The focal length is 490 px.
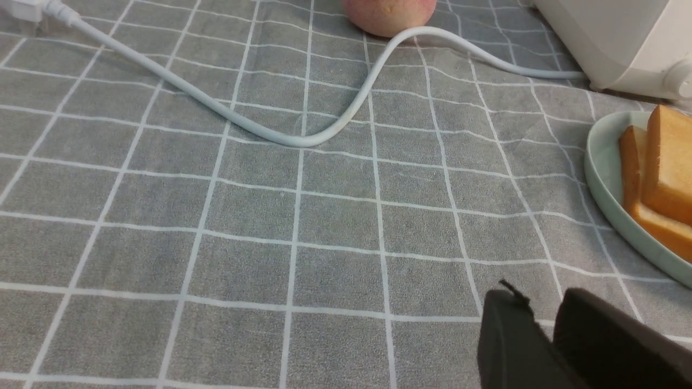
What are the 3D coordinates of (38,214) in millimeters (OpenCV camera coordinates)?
(-139, 6, 219)

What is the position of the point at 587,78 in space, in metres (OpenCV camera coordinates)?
(0.210, -0.109, 0.434)

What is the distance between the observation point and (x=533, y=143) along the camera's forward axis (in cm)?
35.0

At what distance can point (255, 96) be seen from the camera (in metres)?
0.311

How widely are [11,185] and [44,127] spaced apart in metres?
0.041

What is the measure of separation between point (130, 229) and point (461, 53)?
1.034ft

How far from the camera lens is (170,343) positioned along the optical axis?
0.188 meters

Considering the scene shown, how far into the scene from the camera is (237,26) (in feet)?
1.186

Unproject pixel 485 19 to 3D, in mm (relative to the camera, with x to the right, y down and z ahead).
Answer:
(134, -180, 486)

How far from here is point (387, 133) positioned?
319 mm

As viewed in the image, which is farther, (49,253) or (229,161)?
(229,161)

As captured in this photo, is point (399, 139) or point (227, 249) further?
point (399, 139)

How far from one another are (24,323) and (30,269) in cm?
2.5

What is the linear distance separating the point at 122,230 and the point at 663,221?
0.293m

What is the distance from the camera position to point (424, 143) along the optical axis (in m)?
0.321

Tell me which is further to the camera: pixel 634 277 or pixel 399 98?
pixel 399 98

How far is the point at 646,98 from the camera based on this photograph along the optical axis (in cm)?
42.5

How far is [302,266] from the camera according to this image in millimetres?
228

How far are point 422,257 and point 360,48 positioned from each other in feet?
0.681

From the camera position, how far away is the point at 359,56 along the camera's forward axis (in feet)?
1.245

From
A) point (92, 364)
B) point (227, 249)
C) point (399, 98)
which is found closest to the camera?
point (92, 364)

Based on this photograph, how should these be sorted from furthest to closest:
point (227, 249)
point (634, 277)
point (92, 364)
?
point (634, 277), point (227, 249), point (92, 364)

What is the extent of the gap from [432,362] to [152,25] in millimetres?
285
